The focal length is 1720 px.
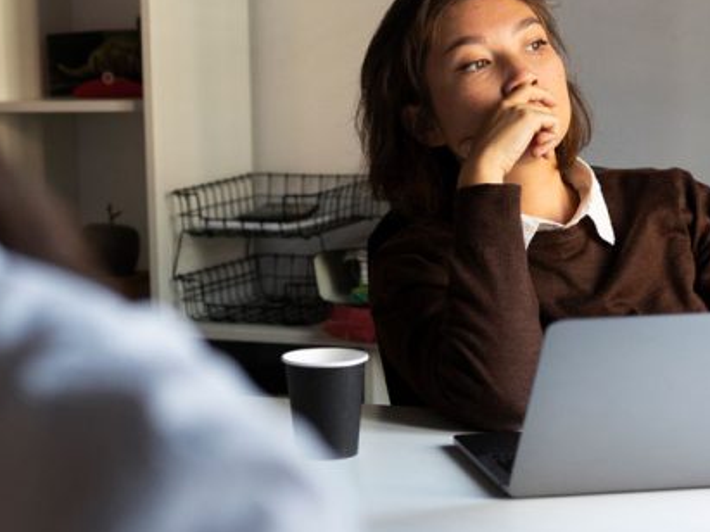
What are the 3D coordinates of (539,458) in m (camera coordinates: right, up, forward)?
(0.17, -0.18, 1.56)

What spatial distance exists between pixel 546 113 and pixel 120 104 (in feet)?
4.43

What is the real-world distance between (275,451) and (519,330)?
4.76 ft

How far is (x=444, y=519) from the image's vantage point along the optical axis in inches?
60.4

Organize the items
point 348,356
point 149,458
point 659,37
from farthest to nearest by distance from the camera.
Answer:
point 659,37 > point 348,356 > point 149,458

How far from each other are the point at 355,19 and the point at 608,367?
7.16 ft

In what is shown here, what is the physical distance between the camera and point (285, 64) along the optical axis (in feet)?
12.0

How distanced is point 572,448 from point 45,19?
2.45 metres

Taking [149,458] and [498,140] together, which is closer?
[149,458]

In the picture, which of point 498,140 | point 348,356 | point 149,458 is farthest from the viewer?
point 498,140

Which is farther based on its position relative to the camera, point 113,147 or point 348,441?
point 113,147

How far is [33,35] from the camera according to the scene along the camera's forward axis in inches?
145

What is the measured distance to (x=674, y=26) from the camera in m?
3.33

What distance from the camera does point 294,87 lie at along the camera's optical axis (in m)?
3.66

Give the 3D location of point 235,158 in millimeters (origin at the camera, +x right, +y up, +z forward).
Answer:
(-253, 228, 3635)

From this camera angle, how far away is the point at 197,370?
0.60 meters

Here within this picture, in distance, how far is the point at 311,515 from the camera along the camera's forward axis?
57 centimetres

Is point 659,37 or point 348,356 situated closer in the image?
point 348,356

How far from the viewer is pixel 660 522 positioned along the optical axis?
1513 millimetres

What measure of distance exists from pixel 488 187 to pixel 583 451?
616 mm

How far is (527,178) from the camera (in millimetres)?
2312

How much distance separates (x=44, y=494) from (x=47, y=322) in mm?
64

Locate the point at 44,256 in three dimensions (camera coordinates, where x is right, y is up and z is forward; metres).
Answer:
(-0.14, 0.00, 0.75)
